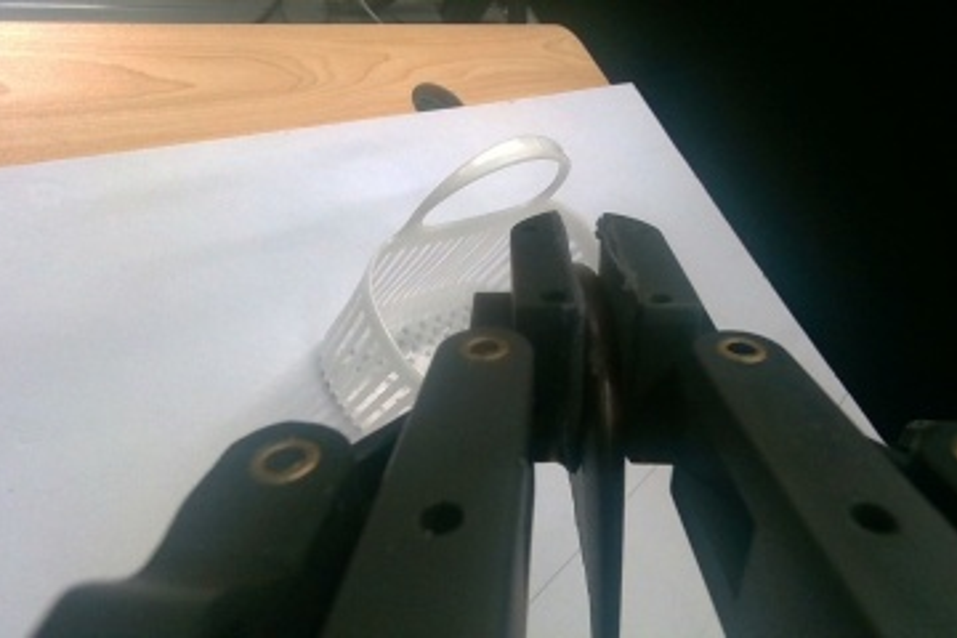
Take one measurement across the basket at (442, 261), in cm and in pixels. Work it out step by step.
Real size ~ 14.3 cm
Opposite edges: (325, 374), (556, 191)
Size in pixels = sqrt((556 - 325)**2 + (374 - 191)**2) = 295 px
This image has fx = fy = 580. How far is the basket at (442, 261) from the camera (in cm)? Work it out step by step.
Distance from the camera = focal length * real size / size in pixels = 580 * 14.3 / 295 = 28.1 cm
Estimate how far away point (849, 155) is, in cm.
71.0
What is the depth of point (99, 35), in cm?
32.0
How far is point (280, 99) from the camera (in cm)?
37.1
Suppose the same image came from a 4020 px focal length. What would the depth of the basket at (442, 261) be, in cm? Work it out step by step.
Distance from the camera = focal length * real size / size in pixels = 4020 * 14.3 / 295 = 194.9 cm
